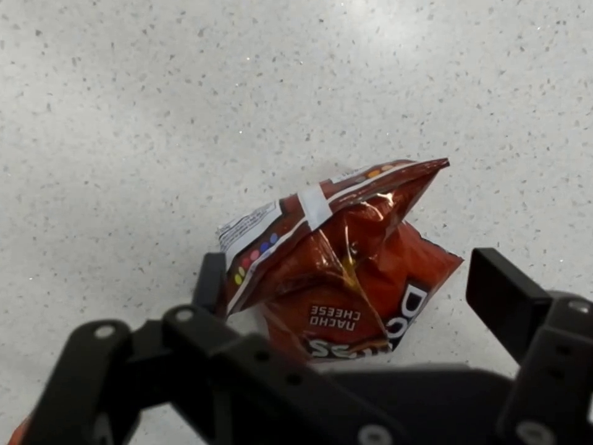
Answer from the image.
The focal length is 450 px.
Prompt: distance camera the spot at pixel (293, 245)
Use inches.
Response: It's 7.9 inches away.

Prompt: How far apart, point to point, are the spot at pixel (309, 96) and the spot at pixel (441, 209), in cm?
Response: Just about 10.8 centimeters.

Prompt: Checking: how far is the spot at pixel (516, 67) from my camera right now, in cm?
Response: 26.6 centimeters.

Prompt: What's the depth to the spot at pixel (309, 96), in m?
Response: It's roughly 0.253 meters from the lens.

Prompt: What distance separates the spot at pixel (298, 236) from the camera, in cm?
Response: Depth: 20.2 centimeters.

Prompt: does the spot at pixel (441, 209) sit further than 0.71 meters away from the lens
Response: Nope

